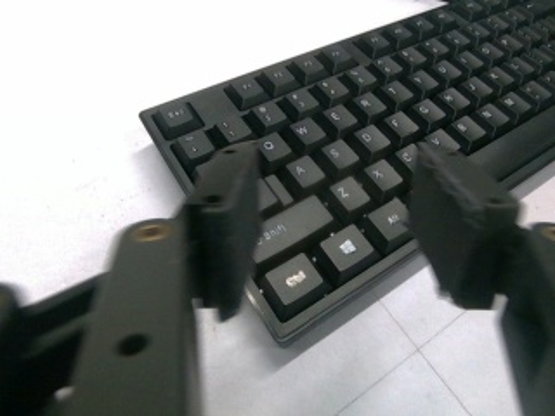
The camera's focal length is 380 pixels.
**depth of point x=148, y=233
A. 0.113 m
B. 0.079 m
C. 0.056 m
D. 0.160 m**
B

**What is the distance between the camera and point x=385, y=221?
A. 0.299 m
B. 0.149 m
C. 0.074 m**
B

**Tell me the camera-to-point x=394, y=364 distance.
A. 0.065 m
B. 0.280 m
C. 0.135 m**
C

